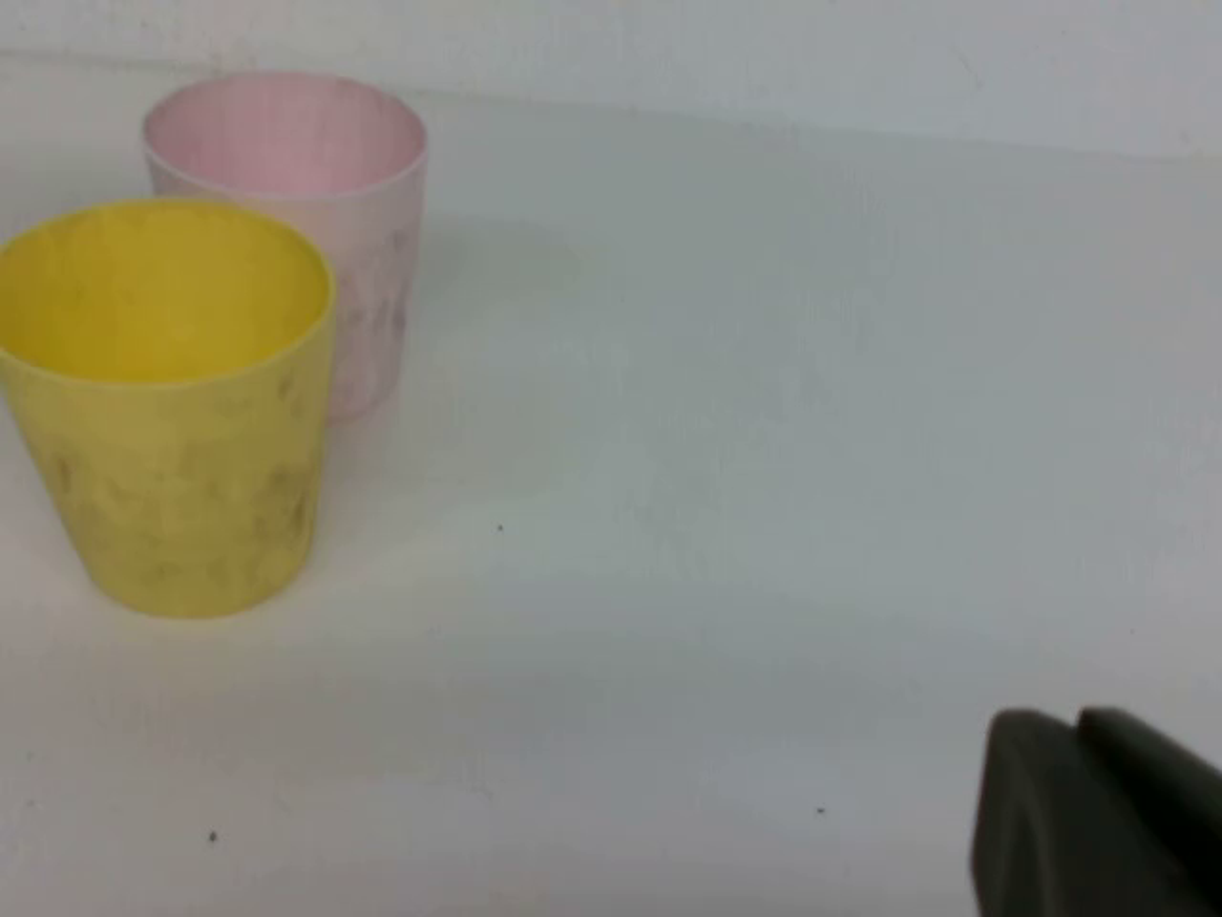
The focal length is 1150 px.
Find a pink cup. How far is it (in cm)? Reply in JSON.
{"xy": [319, 151], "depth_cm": 35.4}
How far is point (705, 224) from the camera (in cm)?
48.3
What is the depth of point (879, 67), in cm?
55.2
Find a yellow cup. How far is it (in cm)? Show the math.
Pixel: (167, 325)
Edges: (167, 199), (167, 616)
Apparent size = 616 - 199 = 417 px
Actual size: about 10.2 cm
Depth = focal length * actual size / apparent size = 1150 * 10.2 / 417 = 28.1 cm
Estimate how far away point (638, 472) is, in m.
0.358
